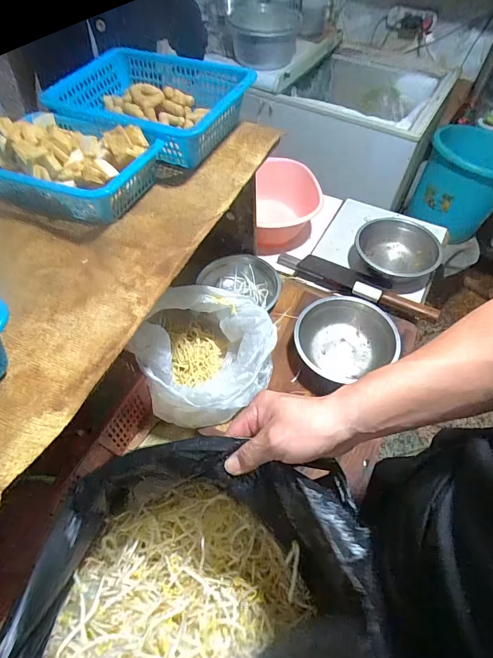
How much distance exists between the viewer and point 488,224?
5.031 feet

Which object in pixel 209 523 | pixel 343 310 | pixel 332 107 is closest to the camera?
pixel 209 523

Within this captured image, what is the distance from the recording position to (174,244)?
1.481 feet

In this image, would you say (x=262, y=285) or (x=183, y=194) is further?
(x=262, y=285)

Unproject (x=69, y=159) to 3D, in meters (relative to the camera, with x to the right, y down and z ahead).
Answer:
(-0.224, -0.215, 0.473)

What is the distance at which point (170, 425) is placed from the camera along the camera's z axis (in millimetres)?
656

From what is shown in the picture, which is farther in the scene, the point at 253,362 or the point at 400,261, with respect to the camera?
the point at 400,261

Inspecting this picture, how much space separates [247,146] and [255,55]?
117.5 centimetres

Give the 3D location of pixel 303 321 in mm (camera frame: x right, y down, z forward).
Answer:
(111, -14, 724)

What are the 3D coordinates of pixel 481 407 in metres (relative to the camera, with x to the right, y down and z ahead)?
(0.210, 0.070, 0.333)

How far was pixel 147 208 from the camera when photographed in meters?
0.50

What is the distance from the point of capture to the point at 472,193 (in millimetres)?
1283

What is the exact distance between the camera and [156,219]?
1.587 feet

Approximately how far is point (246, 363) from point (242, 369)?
1.2cm

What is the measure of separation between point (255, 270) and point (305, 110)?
2.586 ft

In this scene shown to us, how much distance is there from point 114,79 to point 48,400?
2.071 ft

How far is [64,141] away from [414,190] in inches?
47.76

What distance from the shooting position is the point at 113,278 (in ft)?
1.40

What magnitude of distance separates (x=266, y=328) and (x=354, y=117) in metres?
1.02

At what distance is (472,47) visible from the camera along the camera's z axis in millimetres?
1424

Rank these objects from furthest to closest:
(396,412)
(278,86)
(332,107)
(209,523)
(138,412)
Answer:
(278,86)
(332,107)
(138,412)
(209,523)
(396,412)

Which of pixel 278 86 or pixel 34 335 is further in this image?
pixel 278 86

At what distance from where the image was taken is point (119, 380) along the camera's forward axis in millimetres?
563
